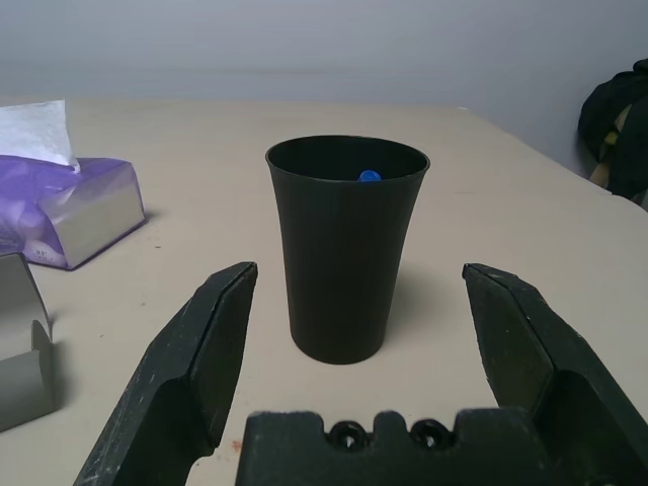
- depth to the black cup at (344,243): 7.4in
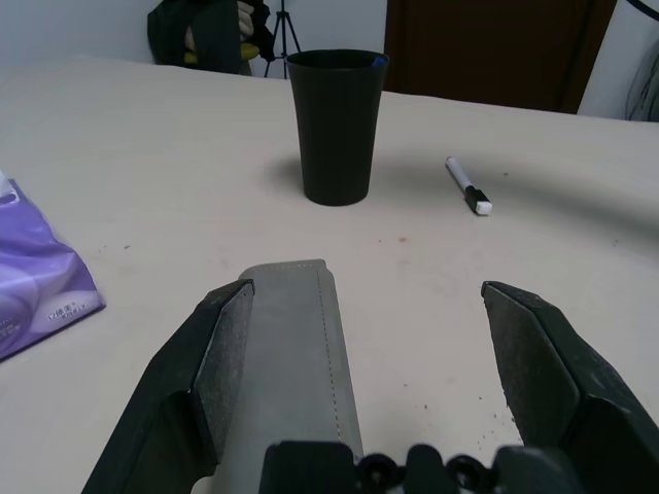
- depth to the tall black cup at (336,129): 12.2in
